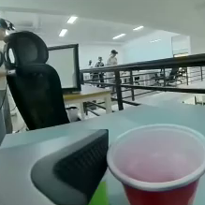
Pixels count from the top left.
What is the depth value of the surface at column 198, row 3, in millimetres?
3398 millimetres

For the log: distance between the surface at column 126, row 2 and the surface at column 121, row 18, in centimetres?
46.9 centimetres

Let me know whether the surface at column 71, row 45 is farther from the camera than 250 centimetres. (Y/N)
N

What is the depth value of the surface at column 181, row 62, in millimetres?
777 millimetres

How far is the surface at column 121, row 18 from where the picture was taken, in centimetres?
318.0 centimetres

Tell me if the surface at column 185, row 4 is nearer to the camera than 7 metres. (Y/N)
Y

